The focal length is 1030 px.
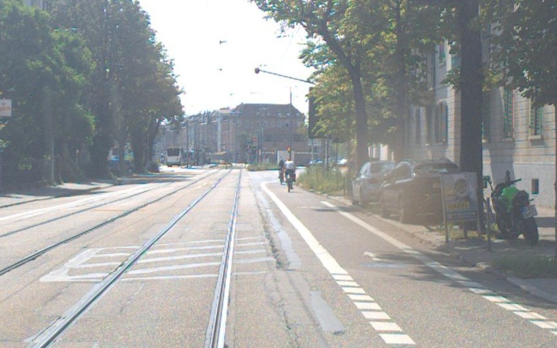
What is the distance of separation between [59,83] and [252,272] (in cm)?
4079

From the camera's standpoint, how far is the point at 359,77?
45.9 metres

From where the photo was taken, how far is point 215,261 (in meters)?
15.8

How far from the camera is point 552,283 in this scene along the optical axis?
13883 millimetres

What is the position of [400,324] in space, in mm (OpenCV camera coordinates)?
(1174, 1370, 9954)

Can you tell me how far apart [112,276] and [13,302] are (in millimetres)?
2771

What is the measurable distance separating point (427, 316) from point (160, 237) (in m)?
11.0

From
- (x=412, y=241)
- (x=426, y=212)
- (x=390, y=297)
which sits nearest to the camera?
(x=390, y=297)

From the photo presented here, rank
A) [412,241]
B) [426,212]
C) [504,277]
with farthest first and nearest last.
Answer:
[426,212] > [412,241] > [504,277]

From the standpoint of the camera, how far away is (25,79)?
52.0m

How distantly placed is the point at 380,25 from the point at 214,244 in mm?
13331

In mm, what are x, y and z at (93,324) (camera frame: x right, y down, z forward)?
(-1757, 1359, 9836)

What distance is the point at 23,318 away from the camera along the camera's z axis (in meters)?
10.1

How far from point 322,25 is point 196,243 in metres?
19.9

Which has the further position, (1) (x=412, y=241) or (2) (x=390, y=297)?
(1) (x=412, y=241)

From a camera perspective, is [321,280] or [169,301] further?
[321,280]

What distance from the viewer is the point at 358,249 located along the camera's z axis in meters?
18.4

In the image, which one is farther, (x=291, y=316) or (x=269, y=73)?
(x=269, y=73)

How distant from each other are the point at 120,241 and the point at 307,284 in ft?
23.4

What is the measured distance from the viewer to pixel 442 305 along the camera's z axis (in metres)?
11.6

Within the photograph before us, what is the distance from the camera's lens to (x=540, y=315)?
11087mm

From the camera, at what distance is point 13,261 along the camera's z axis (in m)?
15.6

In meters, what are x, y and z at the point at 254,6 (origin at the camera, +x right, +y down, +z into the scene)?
(-0.87, -5.88, 38.01)
